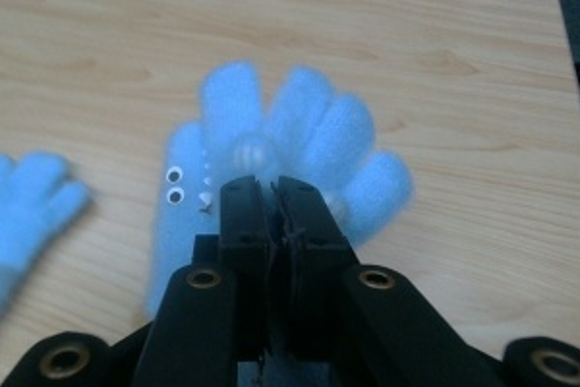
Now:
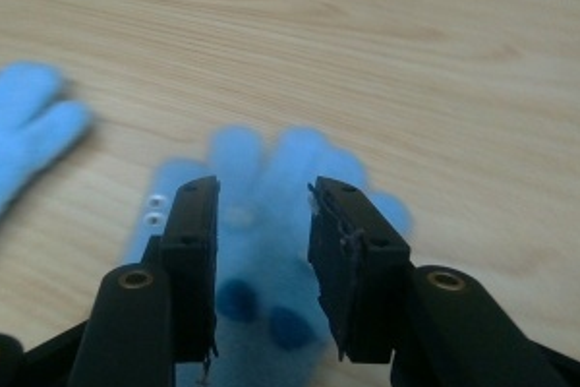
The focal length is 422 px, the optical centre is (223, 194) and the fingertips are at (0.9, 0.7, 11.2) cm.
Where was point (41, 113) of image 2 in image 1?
[54, 190]
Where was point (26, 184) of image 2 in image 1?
[45, 245]
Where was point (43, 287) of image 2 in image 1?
[65, 320]
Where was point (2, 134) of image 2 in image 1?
[26, 208]
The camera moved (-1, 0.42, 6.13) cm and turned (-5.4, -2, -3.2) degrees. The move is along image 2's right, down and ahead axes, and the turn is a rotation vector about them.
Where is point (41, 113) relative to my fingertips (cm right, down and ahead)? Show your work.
Match in image 1: (54, 190)
Lens distortion: small
With the camera's turn undone = (54, 190) rotated by (5.4, 2, 3.2) degrees = (71, 141)
Disparity in x = 71 - 41 = 30 px
Pixels from centre = 71 - 223 = -152 px
Depth = (focal length × move right - pixels from centre × move ahead) / disparity = (422 × (-1) - (-152) × 6.13) / 30 = (-422 - (-931.76)) / 30 = 509.76 / 30 = 17.0 cm
Right of the camera = (x - centre x) × depth / focal length = (41 - 223) × 17.0 / 422 = -7.3 cm
Down from the camera = (y - centre y) × depth / focal length = (113 - 194) × 17.0 / 422 = -3.3 cm
Offset = (right, down, depth) - fingertips = (-7.3, -3.3, 17.0) - (0.9, 0.7, 11.2) = (-8.2, -4.0, 5.8) cm
Between the fingers? no
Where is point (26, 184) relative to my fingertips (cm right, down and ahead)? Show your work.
Match in image 1: (45, 245)
Lens distortion: small
With the camera's turn undone = (45, 245) rotated by (5.4, 2, 3.2) degrees = (62, 195)
Disparity in x = 62 - 26 = 36 px
Pixels from centre = 62 - 223 = -161 px
Depth = (focal length × move right - pixels from centre × move ahead) / disparity = (422 × (-1) - (-161) × 6.13) / 36 = (-422 - (-986.93)) / 36 = 564.93 / 36 = 15.7 cm
Right of the camera = (x - centre x) × depth / focal length = (26 - 223) × 15.7 / 422 = -7.3 cm
Down from the camera = (y - centre y) × depth / focal length = (184 - 194) × 15.7 / 422 = -0.4 cm
Offset = (right, down, depth) - fingertips = (-7.3, -0.4, 15.7) - (0.9, 0.7, 11.2) = (-8.2, -1.1, 4.5) cm
Between the fingers? no
